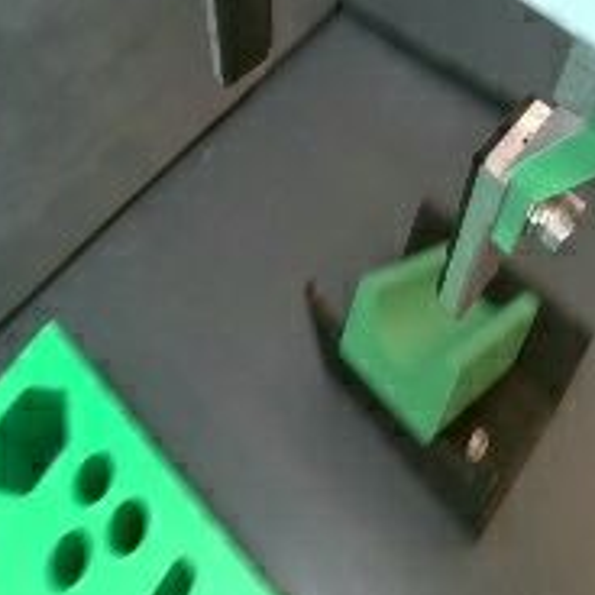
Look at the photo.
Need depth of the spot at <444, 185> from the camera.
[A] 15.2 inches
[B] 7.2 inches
[A] 15.2 inches
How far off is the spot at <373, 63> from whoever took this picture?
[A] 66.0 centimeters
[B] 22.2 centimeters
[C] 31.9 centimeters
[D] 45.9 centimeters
[D] 45.9 centimeters
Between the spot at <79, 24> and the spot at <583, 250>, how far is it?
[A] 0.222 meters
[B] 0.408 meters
[B] 0.408 meters
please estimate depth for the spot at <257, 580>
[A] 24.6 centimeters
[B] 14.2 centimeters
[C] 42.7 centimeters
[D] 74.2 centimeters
[A] 24.6 centimeters
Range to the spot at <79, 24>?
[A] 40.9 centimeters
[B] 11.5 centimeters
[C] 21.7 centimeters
[A] 40.9 centimeters
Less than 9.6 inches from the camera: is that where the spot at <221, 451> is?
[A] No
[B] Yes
[A] No
